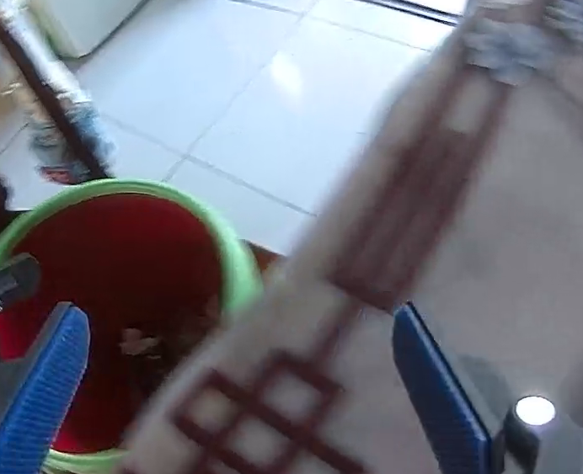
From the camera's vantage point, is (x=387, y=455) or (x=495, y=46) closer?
(x=387, y=455)

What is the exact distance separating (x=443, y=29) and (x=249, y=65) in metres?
0.57

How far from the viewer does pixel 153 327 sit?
569mm

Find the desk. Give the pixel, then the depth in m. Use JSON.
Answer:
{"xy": [541, 304], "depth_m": 0.248}

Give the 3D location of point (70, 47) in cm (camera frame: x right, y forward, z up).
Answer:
(-71.5, 149.2, 60.7)

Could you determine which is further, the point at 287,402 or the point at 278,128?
the point at 278,128

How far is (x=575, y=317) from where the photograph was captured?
0.789ft

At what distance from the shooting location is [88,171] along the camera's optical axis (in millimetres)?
647

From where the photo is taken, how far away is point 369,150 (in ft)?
1.05

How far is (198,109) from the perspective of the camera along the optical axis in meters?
1.35

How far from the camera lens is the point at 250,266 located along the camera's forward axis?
365mm

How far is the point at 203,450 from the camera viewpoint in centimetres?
24.0

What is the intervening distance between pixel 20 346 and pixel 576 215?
0.45 m

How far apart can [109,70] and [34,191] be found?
46.2cm

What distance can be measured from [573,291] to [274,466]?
176 millimetres

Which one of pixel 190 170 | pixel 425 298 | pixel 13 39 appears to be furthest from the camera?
pixel 190 170

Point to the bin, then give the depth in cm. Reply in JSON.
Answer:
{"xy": [120, 270], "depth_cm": 50.3}

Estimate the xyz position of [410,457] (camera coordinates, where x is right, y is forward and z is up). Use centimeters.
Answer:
(5.7, 22.5, -10.5)

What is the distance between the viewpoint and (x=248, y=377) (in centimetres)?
25.5
